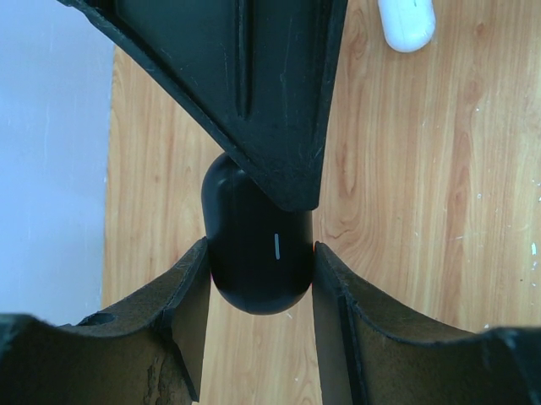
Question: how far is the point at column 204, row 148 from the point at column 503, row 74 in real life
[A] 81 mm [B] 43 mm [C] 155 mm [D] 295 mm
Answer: D

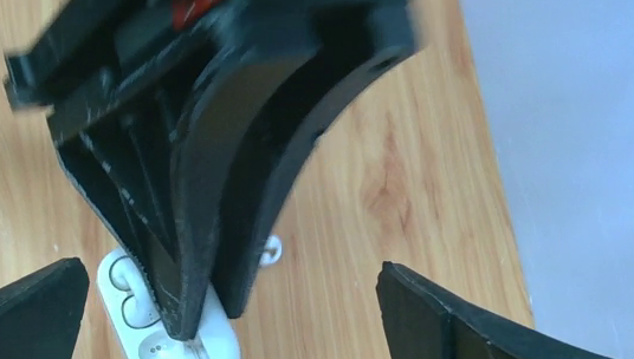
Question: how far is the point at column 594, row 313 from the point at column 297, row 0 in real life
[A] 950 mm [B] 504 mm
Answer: B

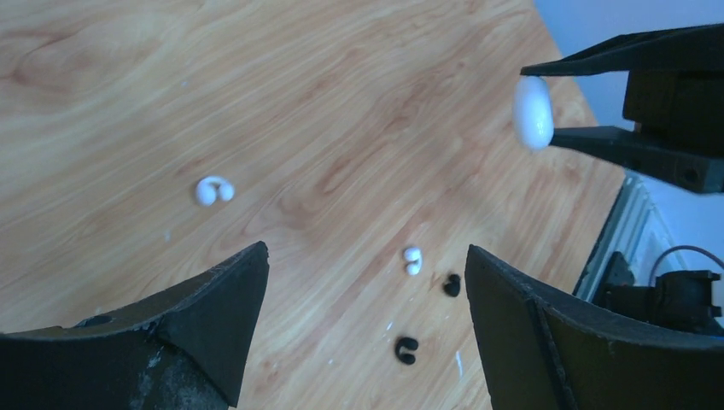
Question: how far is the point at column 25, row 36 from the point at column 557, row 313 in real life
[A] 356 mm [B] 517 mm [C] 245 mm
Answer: A

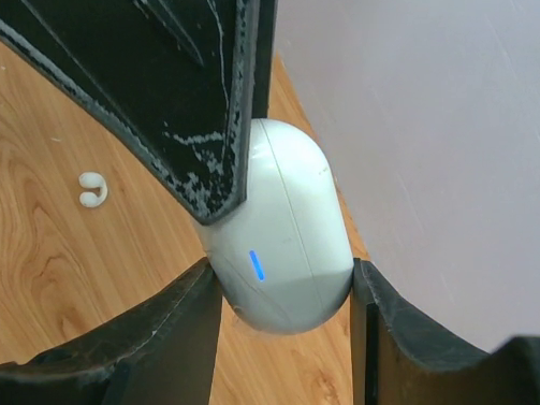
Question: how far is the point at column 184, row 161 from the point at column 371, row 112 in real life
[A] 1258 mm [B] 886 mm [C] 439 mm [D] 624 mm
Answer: C

